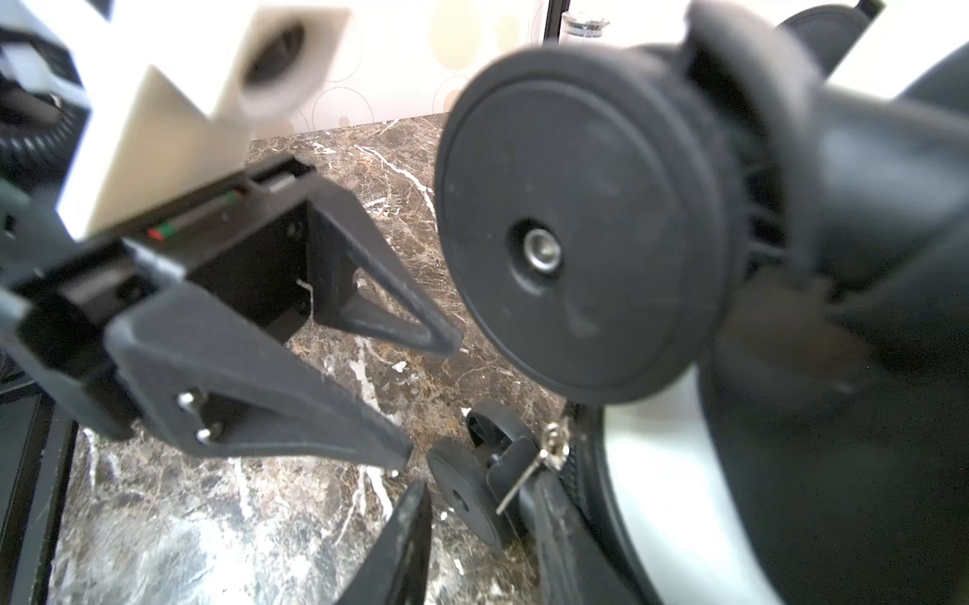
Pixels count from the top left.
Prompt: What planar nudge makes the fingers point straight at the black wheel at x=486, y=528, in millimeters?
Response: 1 mm right, 73 mm down

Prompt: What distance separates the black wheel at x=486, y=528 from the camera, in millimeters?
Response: 160 mm

